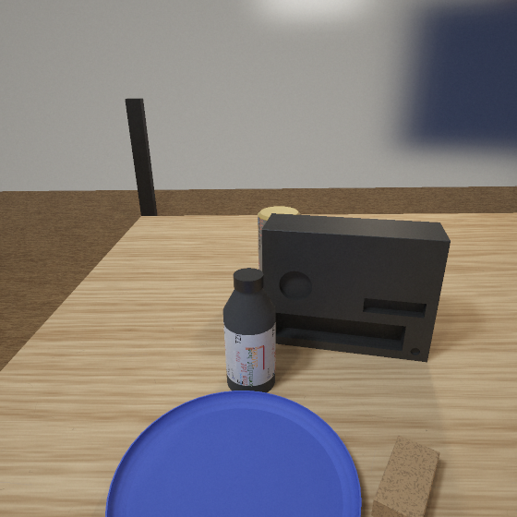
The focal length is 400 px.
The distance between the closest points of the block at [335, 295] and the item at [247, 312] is 4.4 centimeters.
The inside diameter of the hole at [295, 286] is 3.9 centimeters.
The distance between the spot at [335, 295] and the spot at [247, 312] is 12.5 centimeters.
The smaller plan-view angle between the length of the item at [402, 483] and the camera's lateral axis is 58°.
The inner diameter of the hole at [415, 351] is 1.1 centimeters.
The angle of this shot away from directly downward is 66°.
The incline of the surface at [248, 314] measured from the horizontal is 62°.
